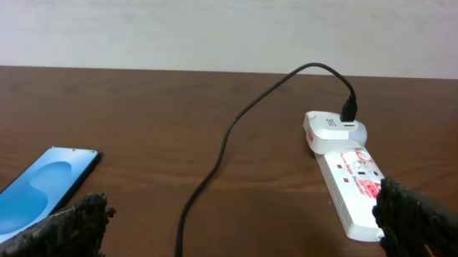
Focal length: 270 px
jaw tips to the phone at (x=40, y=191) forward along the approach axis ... 6 inches
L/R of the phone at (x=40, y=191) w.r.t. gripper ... Left
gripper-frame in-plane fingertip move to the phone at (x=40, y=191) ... 8 inches to the left / 5 inches down
